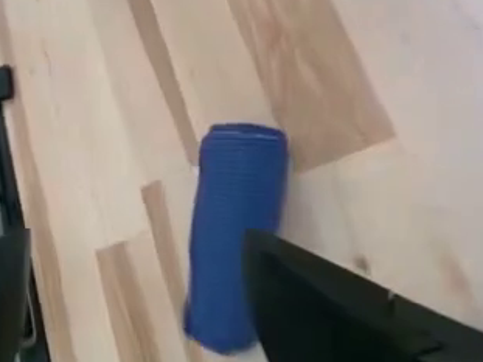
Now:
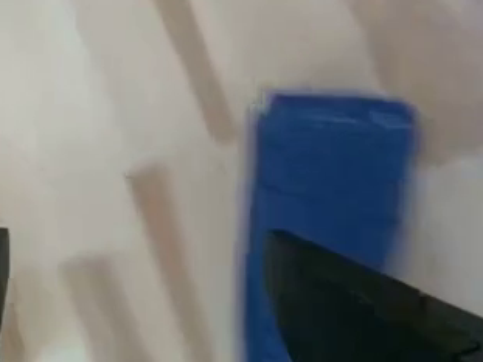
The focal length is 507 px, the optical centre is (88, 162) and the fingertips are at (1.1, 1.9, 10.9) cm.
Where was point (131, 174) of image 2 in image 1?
[143, 188]
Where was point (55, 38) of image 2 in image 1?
[101, 108]
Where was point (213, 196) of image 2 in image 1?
[188, 197]
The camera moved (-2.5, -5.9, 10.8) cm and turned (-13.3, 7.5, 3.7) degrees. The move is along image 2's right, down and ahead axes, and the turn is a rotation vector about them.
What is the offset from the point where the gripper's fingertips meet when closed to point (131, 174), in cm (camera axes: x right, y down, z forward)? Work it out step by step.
In image 1: (143, 188)
Lens distortion: small
With the camera's turn undone = (143, 188) rotated by (13.3, -7.5, -3.7) degrees = (74, 68)
Disparity in y = 68 − 174 = -106 px
Pixels from centre = 68 − 162 = -94 px
Depth = (focal length × move down − pixels from centre × move ahead) / disparity = (507 × (-5.9) − (-94) × 10.8) / (-106) = (-2991.3 − (-1015.2)) / (-106) = -1976.1 / (-106) = 18.6 cm
Right of the camera = (x − centre x) × depth / focal length = (131 − 88) × 18.6 / 507 = 1.6 cm
Down from the camera = (y − centre y) × depth / focal length = (174 − 162) × 18.6 / 507 = 0.4 cm
From the fingertips = (right, down, depth) − fingertips = (1.6, 0.4, 18.6) − (1.1, 1.9, 10.9) = (0.5, -1.5, 7.7) cm
Would the fingertips close on that exact spot? no
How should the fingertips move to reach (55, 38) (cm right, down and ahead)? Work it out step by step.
In image 1: (101, 108)
Lens distortion: small
With the camera's turn undone = (101, 108) rotated by (13.3, -7.5, -3.7) degrees = (25, -16)
Disparity in y = -16 − 38 = -54 px
Pixels from centre = -16 − 162 = -178 px
Depth = (focal length × move down − pixels from centre × move ahead) / disparity = (507 × (-5.9) − (-178) × 10.8) / (-54) = (-2991.3 − (-1922.4)) / (-54) = -1068.9 / (-54) = 19.8 cm
Right of the camera = (x − centre x) × depth / focal length = (55 − 88) × 19.8 / 507 = -1.3 cm
Down from the camera = (y − centre y) × depth / focal length = (38 − 162) × 19.8 / 507 = -4.8 cm
From the fingertips = (right, down, depth) − fingertips = (-1.3, -4.8, 19.8) − (1.1, 1.9, 10.9) = (-2.4, -6.7, 8.9) cm
Would the fingertips close on that exact spot? no
